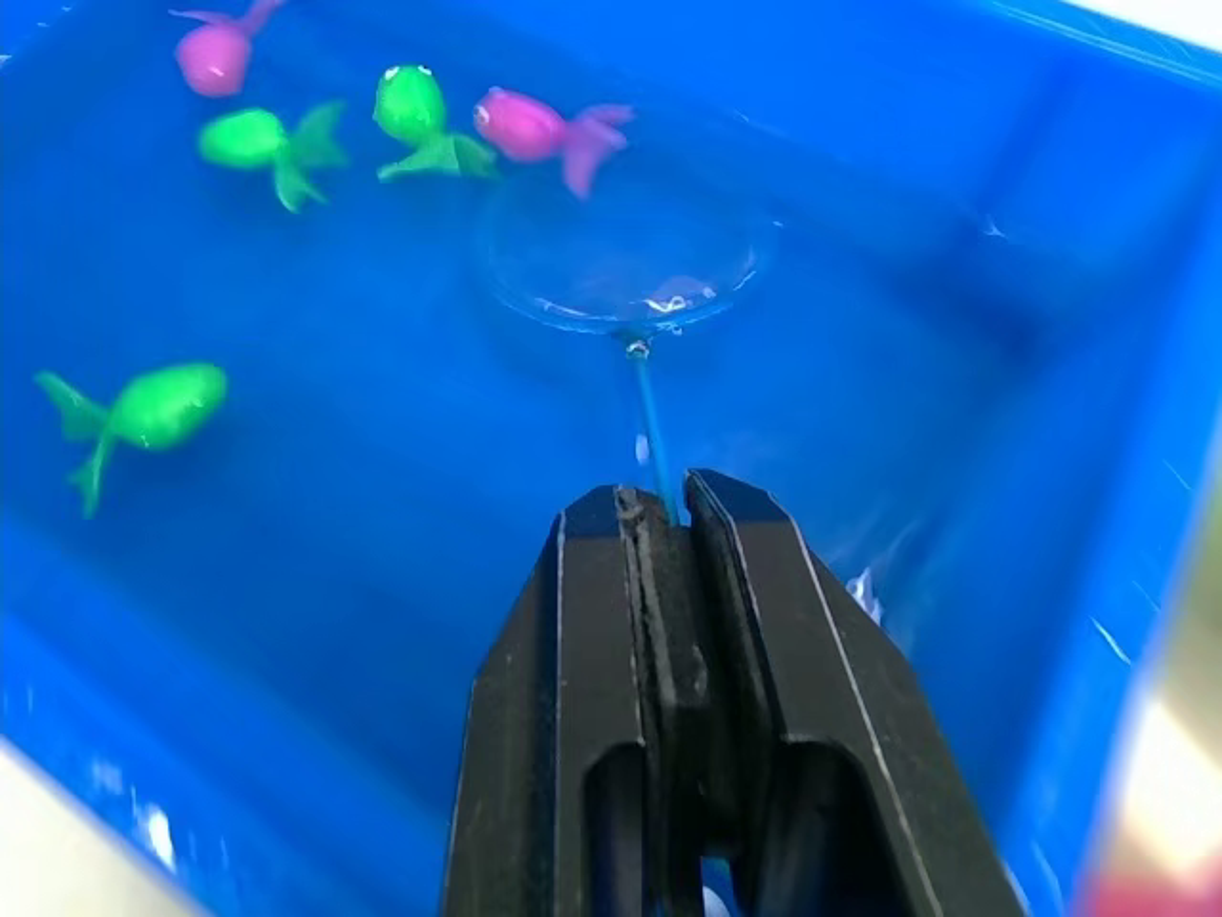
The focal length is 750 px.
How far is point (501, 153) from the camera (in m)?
0.19
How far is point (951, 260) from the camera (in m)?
0.17
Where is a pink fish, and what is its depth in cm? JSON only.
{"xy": [535, 125], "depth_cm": 18.7}
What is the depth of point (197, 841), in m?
0.08
